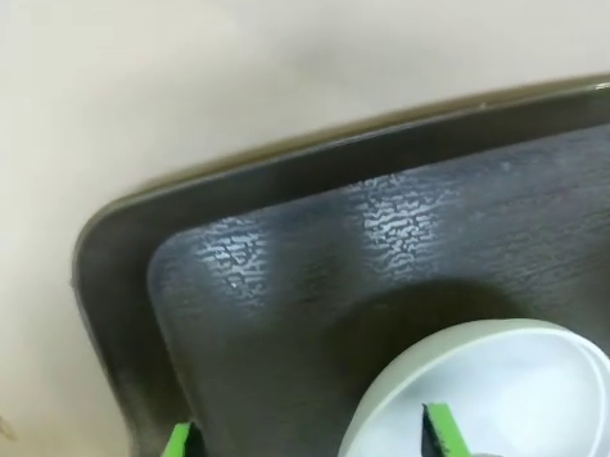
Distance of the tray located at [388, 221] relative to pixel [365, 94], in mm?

50 mm.

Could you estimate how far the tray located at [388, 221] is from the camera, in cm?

17.9 cm.

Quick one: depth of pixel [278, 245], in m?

0.179 m.

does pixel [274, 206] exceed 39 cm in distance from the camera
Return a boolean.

False

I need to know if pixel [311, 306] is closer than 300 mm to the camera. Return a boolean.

True

